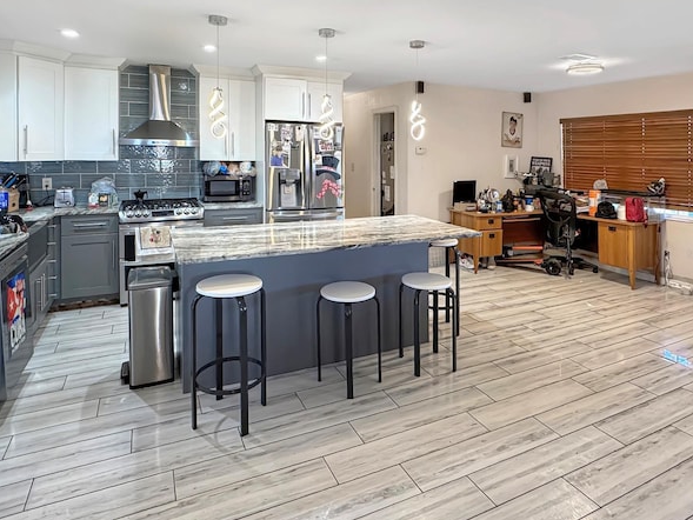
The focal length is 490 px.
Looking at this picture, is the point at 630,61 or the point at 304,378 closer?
the point at 304,378

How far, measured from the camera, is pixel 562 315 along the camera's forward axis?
15.3 feet

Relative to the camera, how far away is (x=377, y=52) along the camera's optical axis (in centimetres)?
446

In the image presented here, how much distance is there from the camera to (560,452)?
2462mm

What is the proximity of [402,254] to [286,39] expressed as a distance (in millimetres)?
2038

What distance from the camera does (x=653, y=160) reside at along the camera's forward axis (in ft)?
19.0

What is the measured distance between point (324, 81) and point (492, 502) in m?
4.64

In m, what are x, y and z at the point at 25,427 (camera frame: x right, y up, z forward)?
(-1.75, -0.91, 2.72)

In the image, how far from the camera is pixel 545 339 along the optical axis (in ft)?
13.2

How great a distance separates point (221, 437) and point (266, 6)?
267 cm

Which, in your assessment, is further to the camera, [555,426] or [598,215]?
[598,215]

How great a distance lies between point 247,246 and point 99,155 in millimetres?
2999

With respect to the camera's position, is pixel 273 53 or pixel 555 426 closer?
pixel 555 426

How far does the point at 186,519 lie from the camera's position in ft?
6.63

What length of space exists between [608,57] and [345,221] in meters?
3.07

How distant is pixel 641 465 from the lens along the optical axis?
2350mm

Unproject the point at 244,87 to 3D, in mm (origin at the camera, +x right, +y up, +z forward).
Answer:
(-1130, 1906, 5420)

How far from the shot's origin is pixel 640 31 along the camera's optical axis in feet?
12.2

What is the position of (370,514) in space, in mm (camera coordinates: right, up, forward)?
(98, -1053, 2041)

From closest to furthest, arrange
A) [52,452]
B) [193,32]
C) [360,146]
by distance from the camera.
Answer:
[52,452] < [193,32] < [360,146]

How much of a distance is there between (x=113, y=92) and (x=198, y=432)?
3.82m

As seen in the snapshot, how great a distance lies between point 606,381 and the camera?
3.25 meters

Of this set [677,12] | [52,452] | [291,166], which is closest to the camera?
[52,452]
